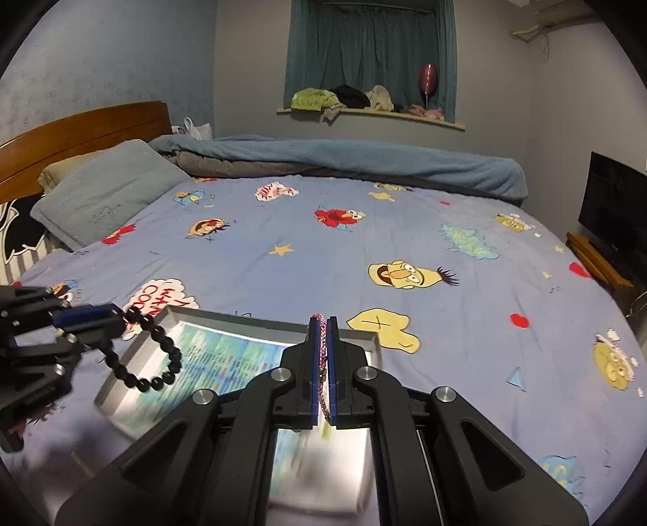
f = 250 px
Prompt: Report the depth value at the folded blue blanket at 364,158. (in millimeters)
Response: 940 mm

Prompt: What's the depth of the blue cartoon-print sheet at 364,251 in this frame, in millimeters?
Response: 491 mm

Prompt: At what distance from the camera does the spot at pixel 189,248 appear, in millimeters?
Response: 513 mm

Prompt: what depth is the spot at pixel 143,281 at
(in millimeters)
Response: 403 mm

Prompt: Estimate depth: the spot at pixel 243,150. (in millimeters)
Response: 1005 mm

Prompt: Is the spot at pixel 250,73 less than 1200 mm from the camera?
Response: No

Prompt: Estimate the camera's range to the spot at pixel 113,195. (in millimeters)
Response: 651 mm

Prompt: What's the camera's distance to the spot at pixel 258,219, in millimeters?
Response: 635 mm

